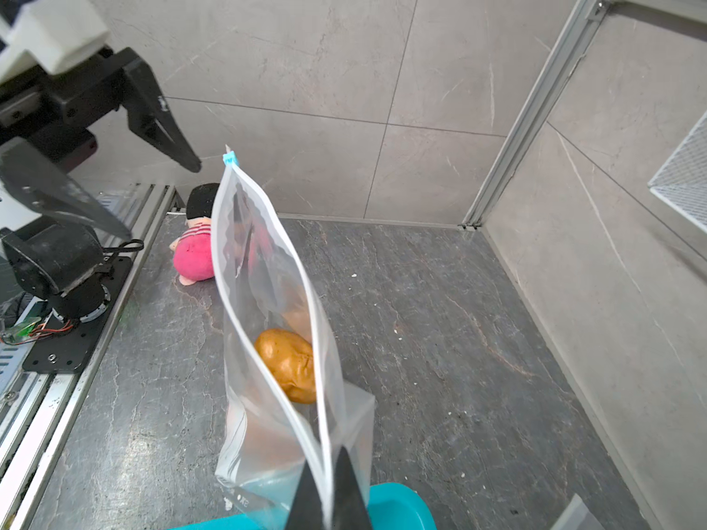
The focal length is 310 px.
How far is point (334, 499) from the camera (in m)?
0.070
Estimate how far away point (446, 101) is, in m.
0.605
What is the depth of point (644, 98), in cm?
44.2
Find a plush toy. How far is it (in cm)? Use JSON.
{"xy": [192, 259], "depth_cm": 49.5}
